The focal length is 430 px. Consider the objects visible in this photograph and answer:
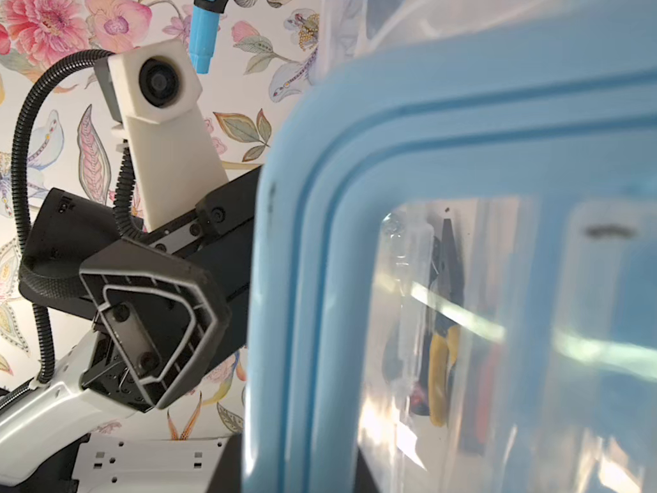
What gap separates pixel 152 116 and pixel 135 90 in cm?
1.3

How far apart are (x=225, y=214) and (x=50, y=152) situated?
60.8 centimetres

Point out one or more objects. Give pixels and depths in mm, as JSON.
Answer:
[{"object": "blue handle", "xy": [300, 319], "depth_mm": 62}]

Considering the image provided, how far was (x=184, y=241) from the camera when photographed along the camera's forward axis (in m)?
0.21

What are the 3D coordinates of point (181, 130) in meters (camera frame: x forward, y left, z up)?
(0.206, 0.074, 0.055)

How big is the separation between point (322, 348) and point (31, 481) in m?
0.44

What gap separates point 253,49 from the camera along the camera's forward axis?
0.67 metres

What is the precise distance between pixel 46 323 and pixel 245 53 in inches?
21.06

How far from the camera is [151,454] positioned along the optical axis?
17.89 inches

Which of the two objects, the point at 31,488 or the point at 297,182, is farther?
the point at 31,488

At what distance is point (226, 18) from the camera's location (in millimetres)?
649

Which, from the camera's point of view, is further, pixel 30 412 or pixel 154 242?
pixel 30 412

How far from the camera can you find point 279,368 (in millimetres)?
64

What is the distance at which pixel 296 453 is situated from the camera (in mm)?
65

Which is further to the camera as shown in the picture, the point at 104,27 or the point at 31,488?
the point at 104,27

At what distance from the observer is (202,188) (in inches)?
8.73

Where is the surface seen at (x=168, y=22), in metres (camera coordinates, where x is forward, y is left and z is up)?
(0.630, 0.251, 0.328)

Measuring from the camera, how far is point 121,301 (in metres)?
0.17
